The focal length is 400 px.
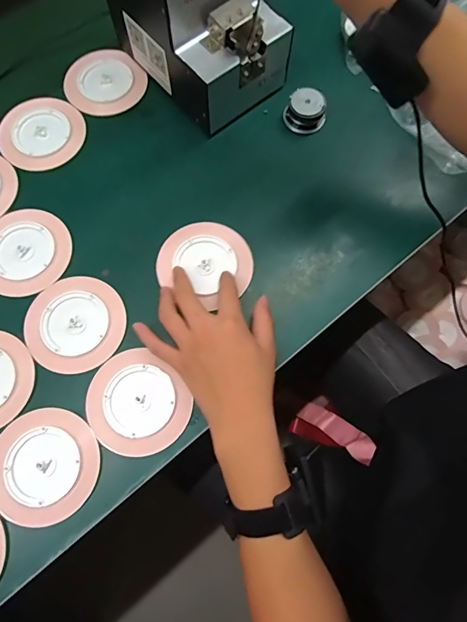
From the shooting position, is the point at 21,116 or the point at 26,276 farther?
the point at 21,116

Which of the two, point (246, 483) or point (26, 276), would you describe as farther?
point (26, 276)

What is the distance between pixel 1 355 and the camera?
1.331 feet

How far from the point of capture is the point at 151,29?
42.9 cm

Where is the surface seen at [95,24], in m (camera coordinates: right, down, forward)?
(-0.178, -0.371, 0.522)

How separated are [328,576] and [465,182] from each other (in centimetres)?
43.5

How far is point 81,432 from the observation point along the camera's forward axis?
15.23 inches

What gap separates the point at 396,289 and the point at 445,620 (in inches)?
29.43

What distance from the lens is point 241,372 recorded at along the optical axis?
1.151ft

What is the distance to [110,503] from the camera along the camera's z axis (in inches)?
14.59

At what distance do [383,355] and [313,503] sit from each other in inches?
10.43

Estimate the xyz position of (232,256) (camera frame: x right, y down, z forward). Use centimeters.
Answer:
(-0.1, -6.0, 44.0)

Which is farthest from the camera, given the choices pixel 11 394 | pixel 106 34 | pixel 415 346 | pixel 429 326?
pixel 429 326

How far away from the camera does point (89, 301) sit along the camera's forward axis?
0.422 m

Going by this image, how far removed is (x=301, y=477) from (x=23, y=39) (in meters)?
0.640

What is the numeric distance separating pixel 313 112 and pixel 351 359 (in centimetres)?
32.4

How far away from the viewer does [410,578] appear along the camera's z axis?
0.273 metres

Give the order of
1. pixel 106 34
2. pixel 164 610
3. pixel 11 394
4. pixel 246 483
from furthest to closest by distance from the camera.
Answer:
pixel 164 610
pixel 106 34
pixel 11 394
pixel 246 483

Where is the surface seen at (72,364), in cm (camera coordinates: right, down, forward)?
(-16.1, 5.4, 40.3)

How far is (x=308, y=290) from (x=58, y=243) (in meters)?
0.280

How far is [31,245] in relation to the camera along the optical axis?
0.440 meters

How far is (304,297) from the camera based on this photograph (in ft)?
1.420

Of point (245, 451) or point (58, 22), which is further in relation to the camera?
point (58, 22)
